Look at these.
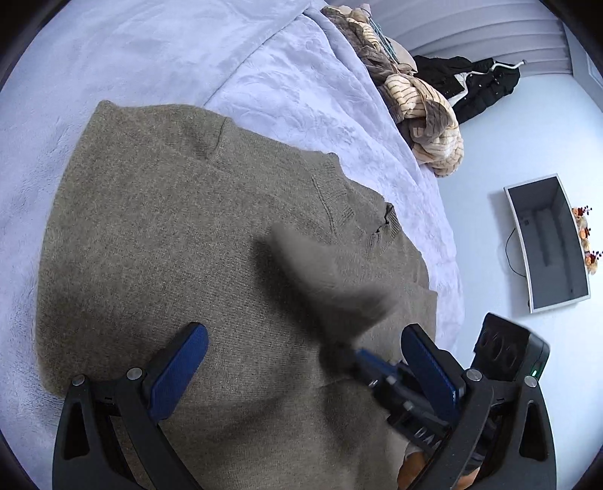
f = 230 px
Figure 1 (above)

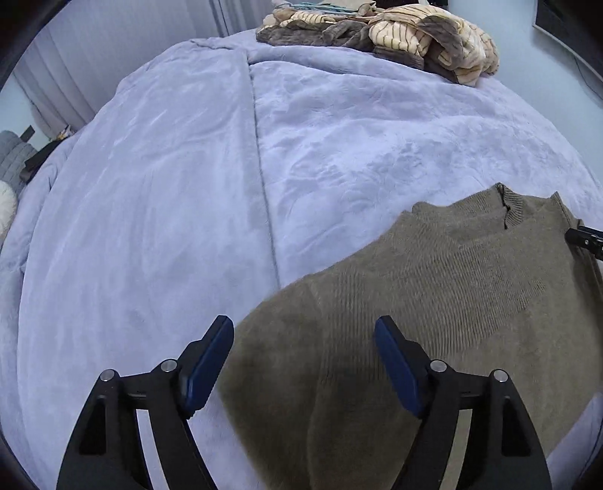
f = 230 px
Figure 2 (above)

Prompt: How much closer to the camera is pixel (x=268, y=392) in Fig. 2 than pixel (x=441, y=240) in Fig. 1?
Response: 30.2 cm

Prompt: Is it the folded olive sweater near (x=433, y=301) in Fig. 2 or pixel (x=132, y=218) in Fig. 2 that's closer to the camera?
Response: The folded olive sweater near (x=433, y=301) in Fig. 2

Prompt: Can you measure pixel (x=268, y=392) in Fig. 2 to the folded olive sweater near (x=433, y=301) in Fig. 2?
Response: Around 14.4 cm

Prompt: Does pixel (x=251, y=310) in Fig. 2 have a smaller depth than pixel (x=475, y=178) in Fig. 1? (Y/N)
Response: Y

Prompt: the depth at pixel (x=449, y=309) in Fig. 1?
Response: Around 43.4 cm

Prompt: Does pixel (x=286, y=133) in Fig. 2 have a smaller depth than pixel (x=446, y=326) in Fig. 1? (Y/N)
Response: Y

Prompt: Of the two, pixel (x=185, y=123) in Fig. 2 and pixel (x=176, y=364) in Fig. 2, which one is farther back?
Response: Pixel (x=185, y=123) in Fig. 2

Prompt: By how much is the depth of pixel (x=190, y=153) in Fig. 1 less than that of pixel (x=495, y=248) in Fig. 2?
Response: 3.8 cm

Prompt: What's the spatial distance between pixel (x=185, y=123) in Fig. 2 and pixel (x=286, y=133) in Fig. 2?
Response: Around 19.4 cm

